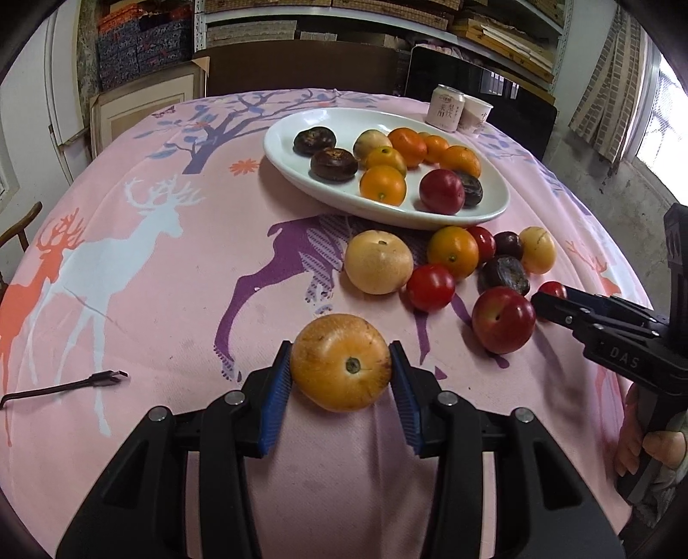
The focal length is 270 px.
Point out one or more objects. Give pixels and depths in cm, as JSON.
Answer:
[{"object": "yellow-orange fruit", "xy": [340, 362], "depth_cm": 10.0}, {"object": "bench", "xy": [164, 275], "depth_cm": 15.1}]

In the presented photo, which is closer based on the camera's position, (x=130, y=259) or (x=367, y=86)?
(x=130, y=259)

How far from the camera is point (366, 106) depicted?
1.432ft

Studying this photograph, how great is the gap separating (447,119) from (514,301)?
43.8 centimetres

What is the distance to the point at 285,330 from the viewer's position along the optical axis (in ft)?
0.465

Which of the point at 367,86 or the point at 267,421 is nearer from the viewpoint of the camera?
the point at 267,421

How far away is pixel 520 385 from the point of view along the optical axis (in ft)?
0.431

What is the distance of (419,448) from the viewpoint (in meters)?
0.062

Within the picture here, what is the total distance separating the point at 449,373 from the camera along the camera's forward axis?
0.443 ft

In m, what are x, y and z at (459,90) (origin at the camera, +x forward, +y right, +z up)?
(1.931, 1.192, 1.941)

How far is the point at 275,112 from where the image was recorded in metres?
0.367

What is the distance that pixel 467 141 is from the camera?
1.335ft

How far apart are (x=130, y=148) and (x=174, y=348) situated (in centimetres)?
36.0

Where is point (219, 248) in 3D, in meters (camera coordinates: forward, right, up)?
(0.172, -0.085, 0.025)

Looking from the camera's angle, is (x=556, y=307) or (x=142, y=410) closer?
(x=142, y=410)

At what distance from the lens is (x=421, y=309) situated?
16.1cm

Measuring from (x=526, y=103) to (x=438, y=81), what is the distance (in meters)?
1.622

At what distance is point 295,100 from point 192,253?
1.388 ft
